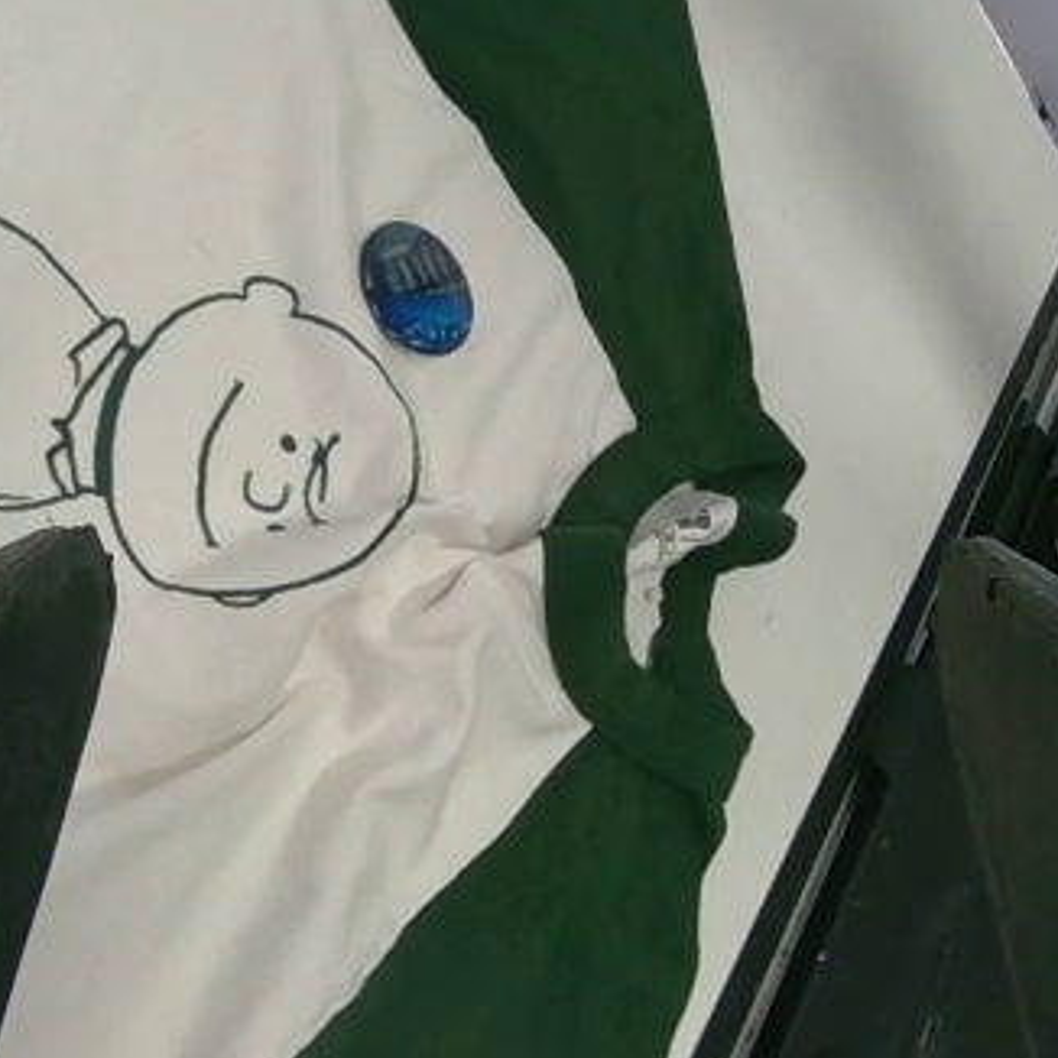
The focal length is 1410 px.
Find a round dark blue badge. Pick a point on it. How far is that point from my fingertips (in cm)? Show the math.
Where the fingertips would meet: pixel (517, 560), depth ≈ 14.9 cm
Round dark blue badge: pixel (417, 283), depth ≈ 43.1 cm
Ahead = object depth - fingertip depth = 43.1 - 14.9 = 28.2 cm
Right of the fingertips ≈ -4.1 cm
Down from the fingertips ≈ -5.3 cm
Distance = sqrt(ahead^2 + right^2 + down^2) = sqrt(28.2^2 + (-4.1)^2 + (-5.3)^2) = 29.0 cm
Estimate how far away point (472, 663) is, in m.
0.403
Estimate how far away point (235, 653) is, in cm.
35.8
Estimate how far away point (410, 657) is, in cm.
39.0
